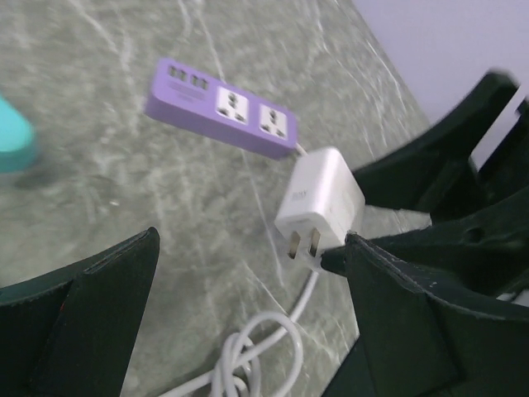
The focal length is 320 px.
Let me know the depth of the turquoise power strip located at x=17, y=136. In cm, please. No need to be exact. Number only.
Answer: 18
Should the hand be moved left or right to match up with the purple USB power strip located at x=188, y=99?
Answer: left
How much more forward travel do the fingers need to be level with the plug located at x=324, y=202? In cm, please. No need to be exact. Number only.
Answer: 3
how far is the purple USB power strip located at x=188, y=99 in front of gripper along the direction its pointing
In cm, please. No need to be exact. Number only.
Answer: 18
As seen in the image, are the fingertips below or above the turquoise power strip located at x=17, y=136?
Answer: below
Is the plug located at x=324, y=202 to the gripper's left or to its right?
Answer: right
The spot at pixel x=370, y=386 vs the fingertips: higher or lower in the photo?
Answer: lower
